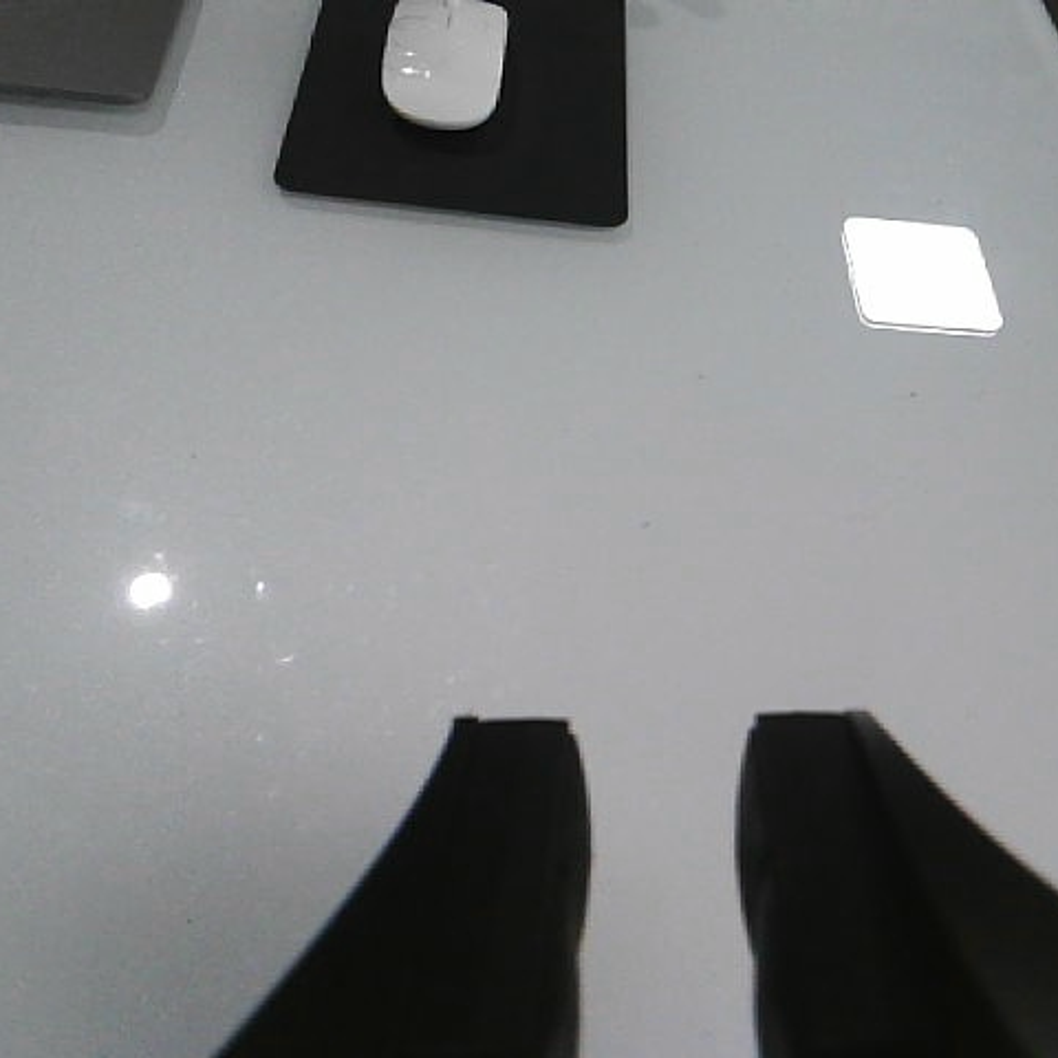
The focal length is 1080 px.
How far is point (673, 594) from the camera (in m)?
0.41
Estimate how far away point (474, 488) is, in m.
0.42
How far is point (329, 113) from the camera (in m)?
0.53
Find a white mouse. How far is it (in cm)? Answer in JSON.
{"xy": [441, 65], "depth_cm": 53.6}
